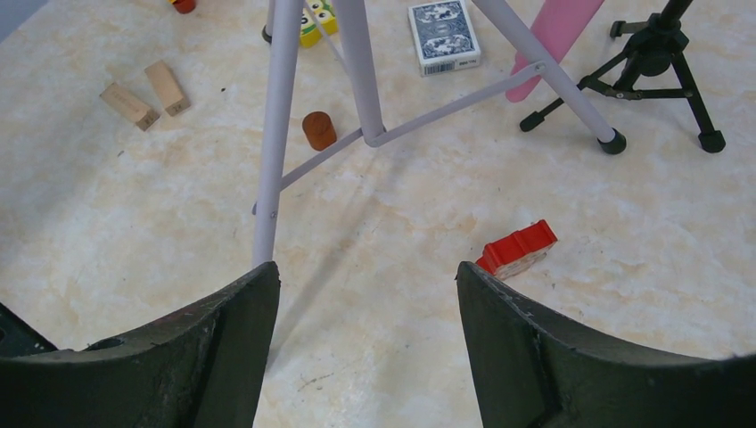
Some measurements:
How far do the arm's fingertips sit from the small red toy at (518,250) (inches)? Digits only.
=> 6.2
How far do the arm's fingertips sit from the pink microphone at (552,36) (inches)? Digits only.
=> 8.8
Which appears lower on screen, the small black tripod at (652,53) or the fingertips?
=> the fingertips
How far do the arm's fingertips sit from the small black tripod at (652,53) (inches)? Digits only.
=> 12.2
